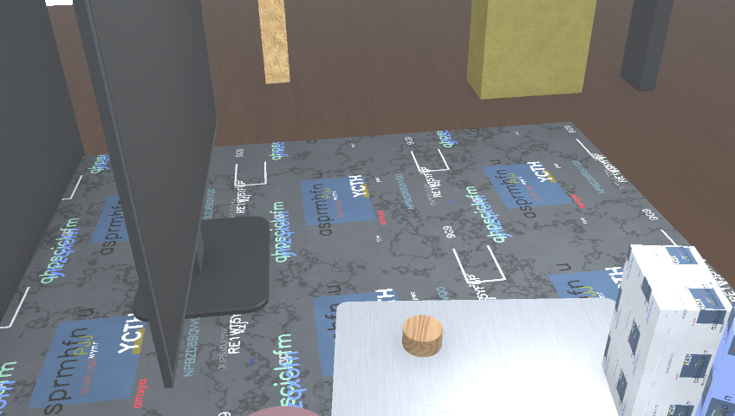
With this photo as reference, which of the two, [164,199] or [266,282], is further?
[266,282]

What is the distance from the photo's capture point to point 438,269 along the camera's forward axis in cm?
91.6

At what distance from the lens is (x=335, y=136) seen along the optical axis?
277.0cm

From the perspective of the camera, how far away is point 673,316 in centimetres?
58.9

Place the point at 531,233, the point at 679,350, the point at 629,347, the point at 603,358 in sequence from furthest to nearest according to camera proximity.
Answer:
1. the point at 531,233
2. the point at 603,358
3. the point at 629,347
4. the point at 679,350

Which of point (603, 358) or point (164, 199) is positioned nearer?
point (164, 199)

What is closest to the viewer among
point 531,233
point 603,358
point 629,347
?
point 629,347

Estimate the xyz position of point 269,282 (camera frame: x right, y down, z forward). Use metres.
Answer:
(-0.130, 0.099, 0.896)

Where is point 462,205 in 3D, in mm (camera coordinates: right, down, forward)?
(149, -3, 1057)

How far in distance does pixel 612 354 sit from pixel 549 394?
8.0cm

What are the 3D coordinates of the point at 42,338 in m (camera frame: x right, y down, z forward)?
(-0.391, 0.157, 0.808)

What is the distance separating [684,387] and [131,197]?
0.525 meters

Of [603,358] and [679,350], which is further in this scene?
[603,358]

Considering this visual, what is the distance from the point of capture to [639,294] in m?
0.639

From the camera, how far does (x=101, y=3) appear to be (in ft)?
1.577

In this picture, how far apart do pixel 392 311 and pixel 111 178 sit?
0.588 meters

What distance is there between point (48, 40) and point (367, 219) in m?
0.596

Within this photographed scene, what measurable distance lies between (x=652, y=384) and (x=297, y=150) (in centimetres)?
76.8

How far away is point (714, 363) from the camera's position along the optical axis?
0.569 metres

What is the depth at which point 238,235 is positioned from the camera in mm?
976

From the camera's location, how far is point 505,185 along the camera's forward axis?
43.68 inches

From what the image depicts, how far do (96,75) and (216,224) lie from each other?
547 mm

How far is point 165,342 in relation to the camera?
607 mm
